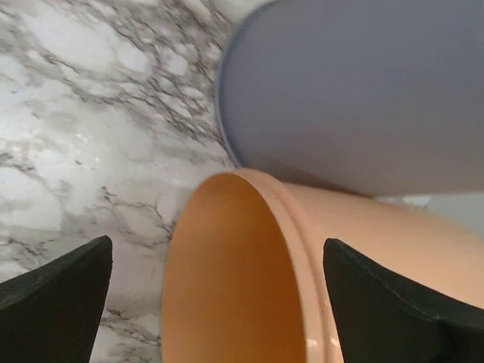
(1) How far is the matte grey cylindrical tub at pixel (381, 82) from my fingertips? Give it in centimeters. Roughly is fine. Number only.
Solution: 17
